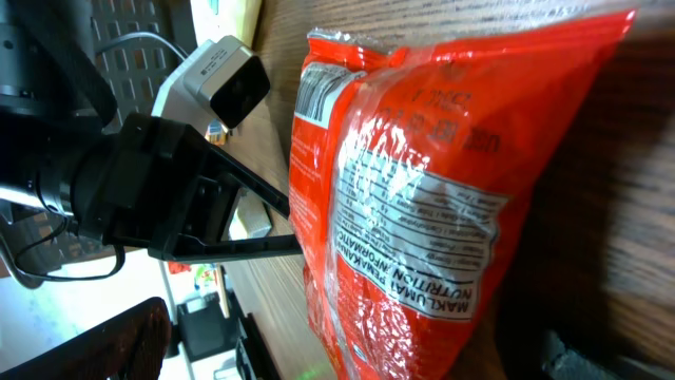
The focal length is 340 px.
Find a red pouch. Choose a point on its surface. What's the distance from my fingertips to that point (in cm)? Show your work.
Where the fingertips would meet: at (333, 314), depth ~ 9.5 cm
Red pouch: at (429, 125), depth ~ 6.4 cm
Forward = object depth - fingertip depth = 6.4 - 9.5 = -3.1 cm
Right of the fingertips ~ 1.8 cm
Down from the fingertips ~ -4.7 cm
Distance = sqrt(forward**2 + right**2 + down**2) = sqrt((-3.1)**2 + 1.8**2 + (-4.7)**2) = 5.9 cm
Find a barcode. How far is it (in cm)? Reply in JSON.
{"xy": [327, 78], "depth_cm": 10.2}
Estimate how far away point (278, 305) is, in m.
0.350
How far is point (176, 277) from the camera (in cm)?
242.2
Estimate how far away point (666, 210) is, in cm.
6.0
